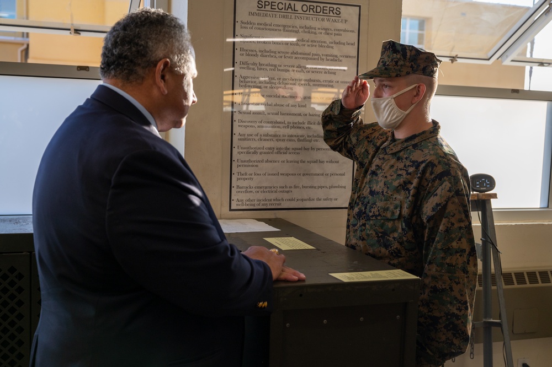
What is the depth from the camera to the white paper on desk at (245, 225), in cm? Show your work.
Edge pixels: (222, 229), (278, 228)
Real size across the view ≈ 24.4 cm
Size in the image = √((278 − 222)² + (229 − 228)²) = 56 px
Focal length ≈ 490 px
Distance = focal length × real size / size in the image = 490 × 24.4 / 56 = 213.5 cm
